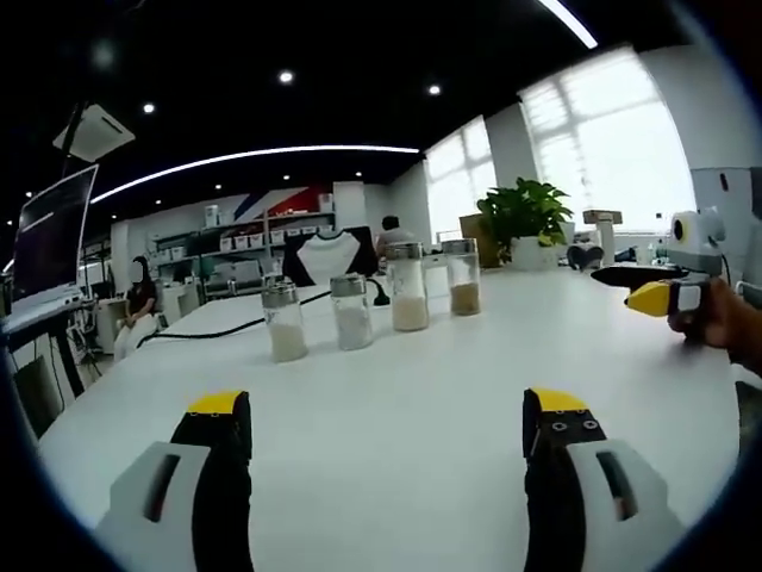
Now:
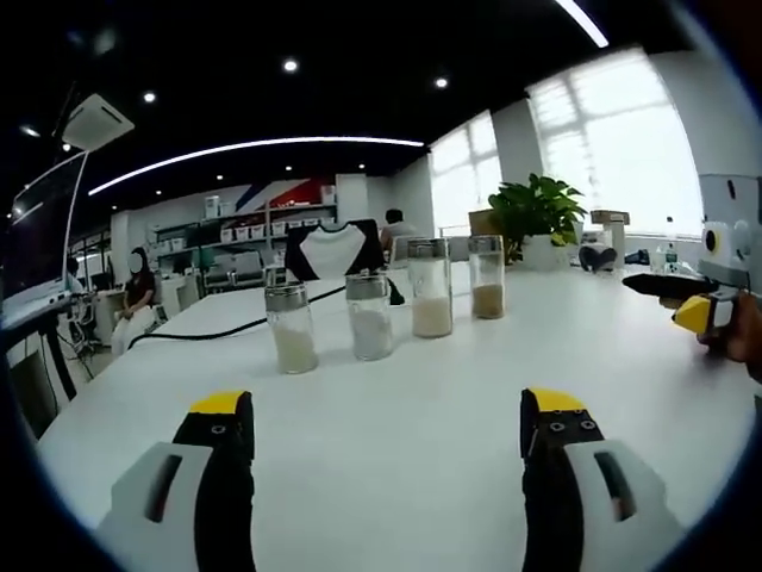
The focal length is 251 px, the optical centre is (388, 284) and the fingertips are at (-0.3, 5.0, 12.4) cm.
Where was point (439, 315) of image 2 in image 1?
[416, 310]
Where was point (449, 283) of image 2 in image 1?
[424, 281]
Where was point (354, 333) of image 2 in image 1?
[338, 327]
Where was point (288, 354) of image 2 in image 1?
[282, 346]
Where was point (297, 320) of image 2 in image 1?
[289, 315]
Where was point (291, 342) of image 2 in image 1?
[284, 336]
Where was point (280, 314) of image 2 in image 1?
[274, 310]
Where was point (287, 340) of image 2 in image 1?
[281, 334]
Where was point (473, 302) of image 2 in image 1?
[451, 299]
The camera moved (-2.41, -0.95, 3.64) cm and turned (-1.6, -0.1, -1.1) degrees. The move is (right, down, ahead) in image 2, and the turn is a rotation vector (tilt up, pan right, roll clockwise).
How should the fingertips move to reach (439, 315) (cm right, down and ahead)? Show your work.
In image 1: (416, 310)
Lens distortion: too large to triangulate
Depth by eye ~ 29.7 cm
Right of the camera ~ 6.2 cm
Down from the camera ~ 3.7 cm
Offset = (right, down, depth) - fingertips = (6.2, 3.7, 29.7) - (-0.3, 5.0, 12.4) = (6.5, -1.3, 17.3) cm
If I closed now, would that point be between the fingertips? no
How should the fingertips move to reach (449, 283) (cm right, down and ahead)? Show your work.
In image 1: (424, 281)
Lens distortion: small
Without the rotation = (424, 281) rotated by (1.6, 0.1, 1.1) degrees = (425, 275)
Disparity in x = 425 - 449 = -24 px
Pixels from centre = 425 - 388 = 37 px
Depth = (focal length * move right - pixels from centre * move ahead) / disparity = (251 * (-2.41) - 37 * 3.64) / (-24) = (-604.91 - 134.68) / (-24) = -739.59 / (-24) = 30.8 cm
Right of the camera = (x - centre x) * depth / focal length = (449 - 388) * 30.8 / 251 = 7.5 cm
Down from the camera = (y - centre y) * depth / focal length = (283 - 284) * 30.8 / 251 = -0.1 cm
Offset = (right, down, depth) - fingertips = (7.5, -0.1, 30.8) - (-0.3, 5.0, 12.4) = (7.8, -5.1, 18.4) cm
If I closed now, would that point be between the fingertips? no
